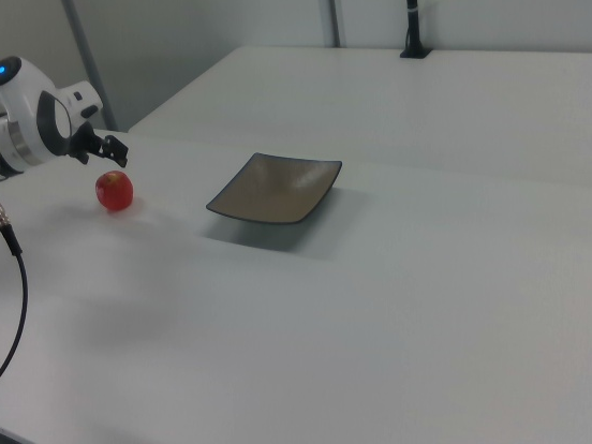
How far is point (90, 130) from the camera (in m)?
1.259
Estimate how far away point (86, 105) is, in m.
1.191
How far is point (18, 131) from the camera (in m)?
1.054
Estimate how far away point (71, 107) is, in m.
1.186
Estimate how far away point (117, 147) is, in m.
1.289
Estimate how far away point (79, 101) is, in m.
1.195
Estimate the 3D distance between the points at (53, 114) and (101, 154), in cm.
23.3
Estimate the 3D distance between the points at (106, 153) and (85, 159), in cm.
10.1
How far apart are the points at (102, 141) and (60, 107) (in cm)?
17.6
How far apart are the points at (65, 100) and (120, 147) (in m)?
0.167
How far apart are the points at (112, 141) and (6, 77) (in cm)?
26.1
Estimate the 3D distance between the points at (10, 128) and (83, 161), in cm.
32.2
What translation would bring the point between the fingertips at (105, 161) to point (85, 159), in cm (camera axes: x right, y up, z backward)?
-4.5, 0.5, -0.5
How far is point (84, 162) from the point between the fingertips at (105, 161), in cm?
4.6
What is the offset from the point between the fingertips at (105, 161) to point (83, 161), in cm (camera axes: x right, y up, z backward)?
-4.7, 0.0, 0.2
